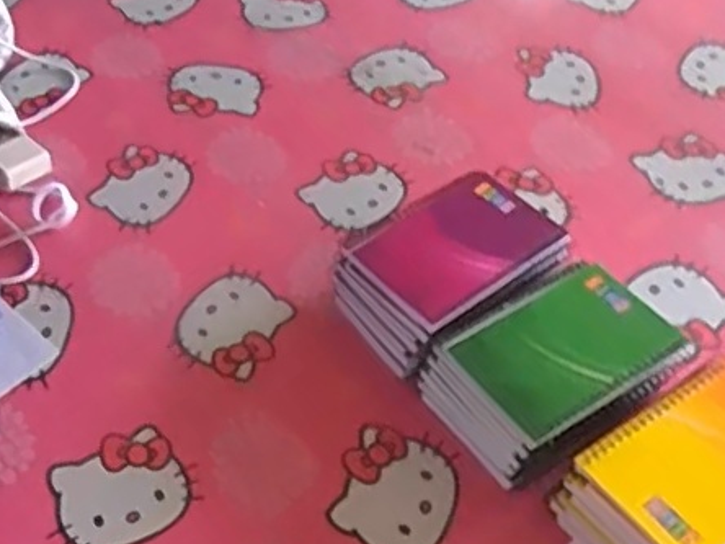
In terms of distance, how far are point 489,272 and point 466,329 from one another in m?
0.046

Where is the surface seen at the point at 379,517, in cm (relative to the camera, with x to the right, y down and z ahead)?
(1.0, 14.5, 55.1)

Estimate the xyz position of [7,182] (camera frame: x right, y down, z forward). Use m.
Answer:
(-0.271, -0.069, 0.684)

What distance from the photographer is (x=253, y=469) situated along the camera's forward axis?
0.563 m

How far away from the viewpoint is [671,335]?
0.608 metres

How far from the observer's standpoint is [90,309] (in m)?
0.629

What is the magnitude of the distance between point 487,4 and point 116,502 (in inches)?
24.14

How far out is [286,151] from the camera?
0.756m

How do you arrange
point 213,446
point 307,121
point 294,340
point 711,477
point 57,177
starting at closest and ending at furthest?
point 711,477, point 213,446, point 294,340, point 57,177, point 307,121

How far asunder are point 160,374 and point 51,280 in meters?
0.116

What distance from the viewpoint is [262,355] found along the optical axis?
24.46 inches

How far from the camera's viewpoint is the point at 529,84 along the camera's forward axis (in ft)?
2.733

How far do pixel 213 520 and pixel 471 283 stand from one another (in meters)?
0.223

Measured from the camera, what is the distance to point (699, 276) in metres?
0.698

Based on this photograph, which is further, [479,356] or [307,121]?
[307,121]

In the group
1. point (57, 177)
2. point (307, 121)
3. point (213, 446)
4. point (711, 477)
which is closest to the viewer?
point (711, 477)

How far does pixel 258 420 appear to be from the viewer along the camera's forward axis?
0.587 meters

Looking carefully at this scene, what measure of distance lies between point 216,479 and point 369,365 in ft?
0.421

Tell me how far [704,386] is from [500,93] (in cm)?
34.9

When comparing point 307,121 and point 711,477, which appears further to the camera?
point 307,121

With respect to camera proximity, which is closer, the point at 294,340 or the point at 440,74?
the point at 294,340

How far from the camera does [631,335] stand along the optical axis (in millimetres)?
598

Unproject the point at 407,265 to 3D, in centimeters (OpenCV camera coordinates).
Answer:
(2.9, -0.4, 61.8)
